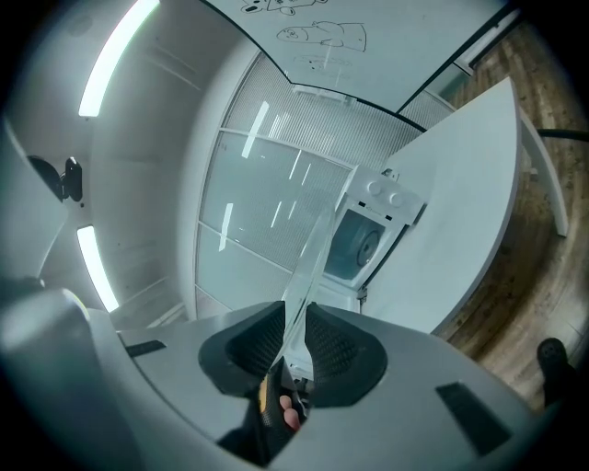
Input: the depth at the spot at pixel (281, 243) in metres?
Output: 1.30
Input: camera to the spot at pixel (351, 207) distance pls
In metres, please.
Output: 0.43
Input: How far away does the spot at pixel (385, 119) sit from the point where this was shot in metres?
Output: 0.82
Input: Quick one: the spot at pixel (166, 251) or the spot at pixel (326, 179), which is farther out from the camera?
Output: spot at pixel (166, 251)
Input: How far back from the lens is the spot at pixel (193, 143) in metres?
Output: 1.29
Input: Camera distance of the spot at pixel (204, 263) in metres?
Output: 1.65
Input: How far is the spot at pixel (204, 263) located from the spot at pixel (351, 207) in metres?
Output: 1.91
